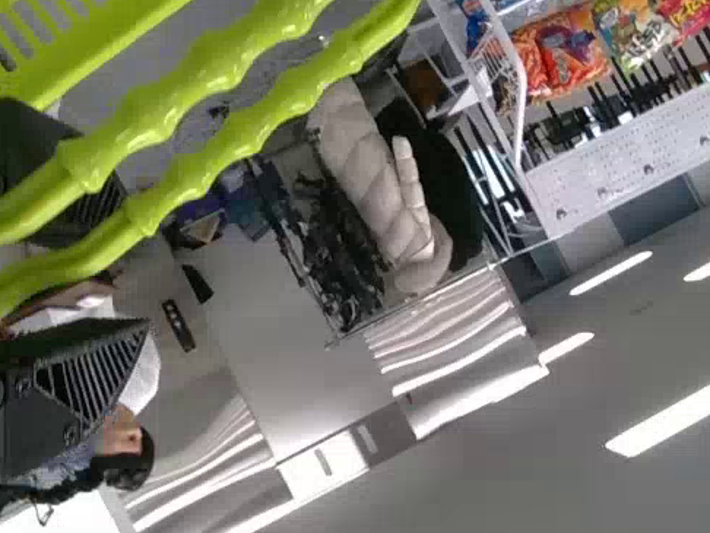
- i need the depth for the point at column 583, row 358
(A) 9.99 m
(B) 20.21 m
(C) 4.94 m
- C
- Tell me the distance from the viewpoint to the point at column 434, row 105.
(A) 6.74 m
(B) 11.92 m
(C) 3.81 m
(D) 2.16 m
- C
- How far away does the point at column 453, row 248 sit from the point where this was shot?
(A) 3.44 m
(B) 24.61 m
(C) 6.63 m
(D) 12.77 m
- A
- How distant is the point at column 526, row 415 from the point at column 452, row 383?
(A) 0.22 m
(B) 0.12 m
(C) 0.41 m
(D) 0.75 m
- D
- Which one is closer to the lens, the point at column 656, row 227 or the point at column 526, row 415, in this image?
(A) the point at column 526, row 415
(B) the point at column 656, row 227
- A
